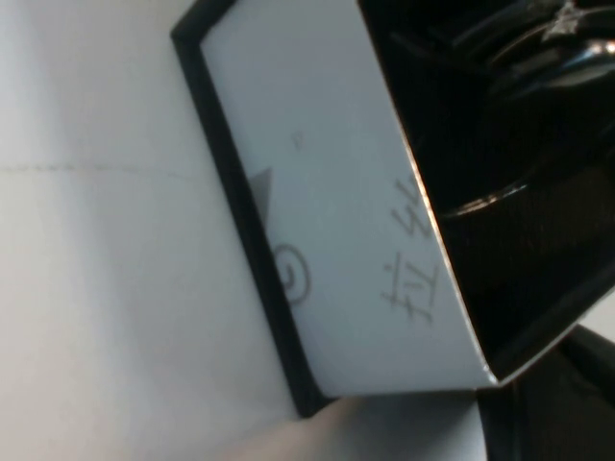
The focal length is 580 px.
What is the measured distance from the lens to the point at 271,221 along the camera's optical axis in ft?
0.29

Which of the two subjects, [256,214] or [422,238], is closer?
[422,238]

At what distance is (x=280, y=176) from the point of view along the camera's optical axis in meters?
0.08

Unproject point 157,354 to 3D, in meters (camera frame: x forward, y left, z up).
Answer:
(0.078, 0.020, -0.016)

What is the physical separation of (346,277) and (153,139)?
3.4cm

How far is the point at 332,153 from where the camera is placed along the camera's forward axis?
7.5 centimetres

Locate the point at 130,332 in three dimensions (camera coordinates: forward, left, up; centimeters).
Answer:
(7.6, 2.3, -1.2)

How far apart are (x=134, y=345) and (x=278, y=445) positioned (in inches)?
1.05

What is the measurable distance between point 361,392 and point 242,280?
24mm

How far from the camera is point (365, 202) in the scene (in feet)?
0.24

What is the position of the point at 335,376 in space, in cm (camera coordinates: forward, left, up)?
(8.7, -0.5, -2.1)

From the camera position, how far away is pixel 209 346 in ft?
0.27

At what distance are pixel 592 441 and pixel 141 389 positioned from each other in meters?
0.05

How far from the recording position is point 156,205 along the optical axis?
82 mm

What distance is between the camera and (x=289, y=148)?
0.08 metres

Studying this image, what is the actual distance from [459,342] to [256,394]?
0.105 ft

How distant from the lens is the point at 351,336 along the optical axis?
0.08 m

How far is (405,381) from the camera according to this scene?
3.06 inches
